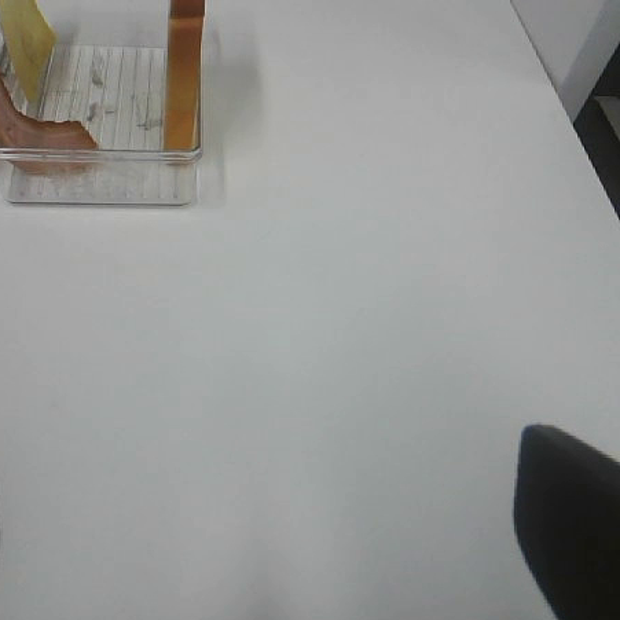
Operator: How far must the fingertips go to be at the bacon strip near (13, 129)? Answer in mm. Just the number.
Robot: 370
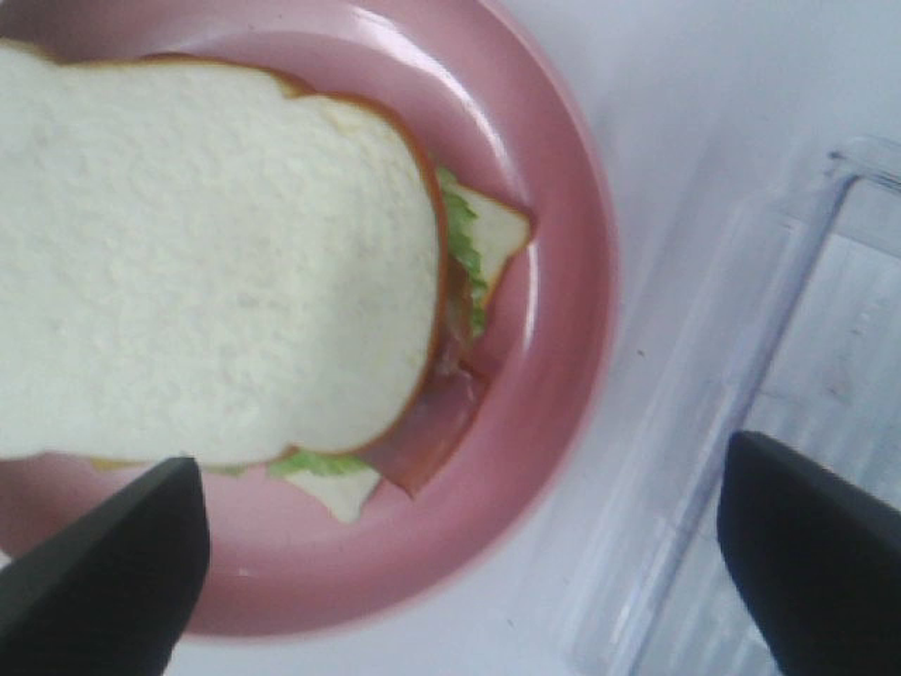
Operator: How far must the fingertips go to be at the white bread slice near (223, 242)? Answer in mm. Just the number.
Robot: 93
